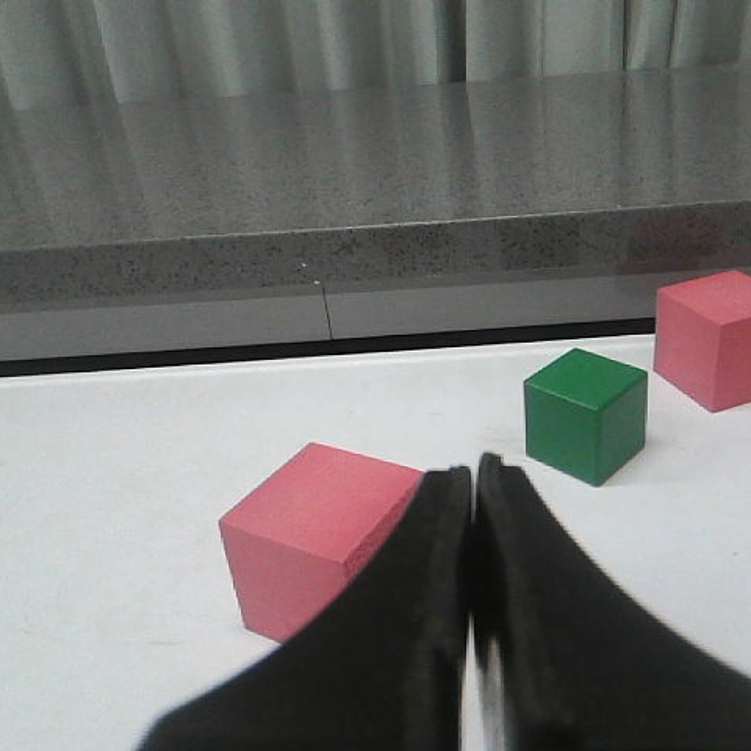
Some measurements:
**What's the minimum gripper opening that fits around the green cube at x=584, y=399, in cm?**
about 6.3 cm

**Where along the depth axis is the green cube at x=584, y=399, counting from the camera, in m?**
about 0.382 m

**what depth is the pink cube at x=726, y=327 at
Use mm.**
about 427 mm

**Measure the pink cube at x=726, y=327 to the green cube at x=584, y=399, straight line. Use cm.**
about 10.3 cm

